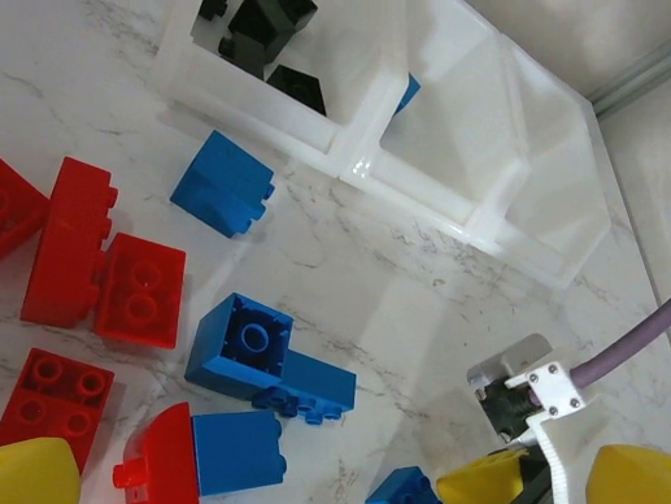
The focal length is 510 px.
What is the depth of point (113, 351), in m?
0.225
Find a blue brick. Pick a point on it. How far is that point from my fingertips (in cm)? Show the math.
Where the fingertips would meet: pixel (331, 468), depth ≈ 9.5 cm
Blue brick: pixel (238, 444), depth ≈ 21.1 cm
Forward = object depth - fingertip depth = 21.1 - 9.5 = 11.6 cm
Right of the fingertips ≈ -3.8 cm
Down from the fingertips ≈ 2.7 cm
Distance = √(forward² + right² + down²) = √(11.6² + (-3.8)² + 2.7²) = 12.5 cm
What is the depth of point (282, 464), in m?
0.223
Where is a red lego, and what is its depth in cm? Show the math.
Position in the image: (59, 396)
Opposite edges: (11, 396), (97, 425)
Apparent size = √((97 - 11)² + (425 - 396)²) = 91 px
Physical size ≈ 3.1 cm
Distance = focal length × physical size / apparent size = 510 × 3.1 / 91 = 17.4 cm
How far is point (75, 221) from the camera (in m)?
0.203
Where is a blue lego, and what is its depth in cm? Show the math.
Position in the image: (222, 189)
Opposite edges: (191, 164), (262, 212)
Apparent size = √((262 - 191)² + (212 - 164)²) = 86 px
Physical size ≈ 4.2 cm
Distance = focal length × physical size / apparent size = 510 × 4.2 / 86 = 24.9 cm
